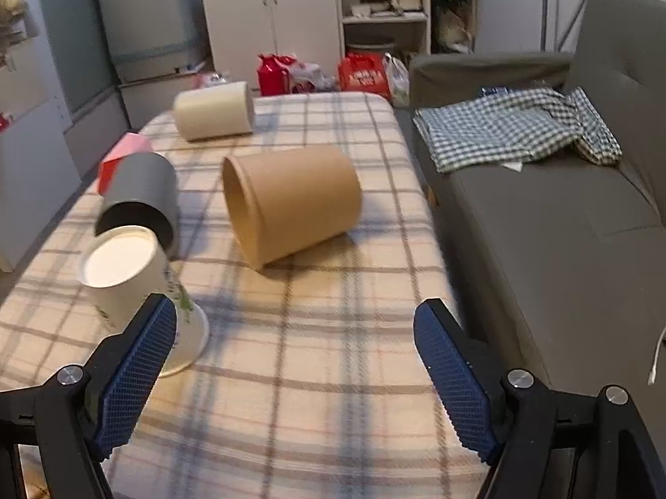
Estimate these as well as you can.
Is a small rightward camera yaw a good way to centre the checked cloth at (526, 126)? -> yes
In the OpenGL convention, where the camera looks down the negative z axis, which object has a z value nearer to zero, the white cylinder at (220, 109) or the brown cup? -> the brown cup
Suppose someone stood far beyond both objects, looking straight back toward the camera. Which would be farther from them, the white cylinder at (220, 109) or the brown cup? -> the brown cup
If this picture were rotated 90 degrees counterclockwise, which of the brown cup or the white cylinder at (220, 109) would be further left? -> the white cylinder
